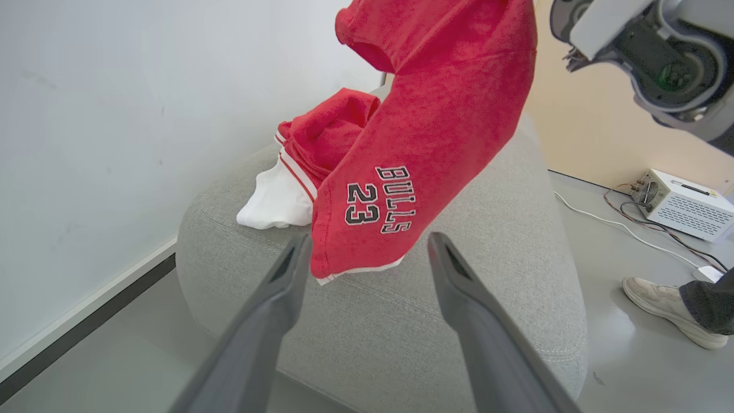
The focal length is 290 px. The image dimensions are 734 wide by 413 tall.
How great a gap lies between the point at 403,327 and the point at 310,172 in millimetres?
209

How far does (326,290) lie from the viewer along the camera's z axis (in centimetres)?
32.3

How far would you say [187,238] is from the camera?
37.8cm

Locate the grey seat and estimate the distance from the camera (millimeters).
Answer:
(528, 309), 314 millimeters

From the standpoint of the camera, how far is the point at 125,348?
0.502 meters

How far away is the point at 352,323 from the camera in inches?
12.46

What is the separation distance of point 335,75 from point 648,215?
5.296 ft

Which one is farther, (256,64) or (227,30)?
(256,64)

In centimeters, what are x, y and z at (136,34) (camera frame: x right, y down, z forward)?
(-36.0, -27.1, 43.8)

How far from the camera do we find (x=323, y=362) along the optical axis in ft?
1.168

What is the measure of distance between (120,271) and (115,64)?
1.245 feet

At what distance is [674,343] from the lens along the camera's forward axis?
79.7 centimetres

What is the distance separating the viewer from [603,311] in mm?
873

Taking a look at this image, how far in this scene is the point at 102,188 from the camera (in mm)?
464

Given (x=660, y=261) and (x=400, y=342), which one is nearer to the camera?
(x=400, y=342)

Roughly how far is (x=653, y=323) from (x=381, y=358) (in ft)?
3.408

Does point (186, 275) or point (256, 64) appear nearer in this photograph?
point (186, 275)

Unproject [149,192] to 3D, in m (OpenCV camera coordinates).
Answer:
(-0.426, -0.027, 0.551)
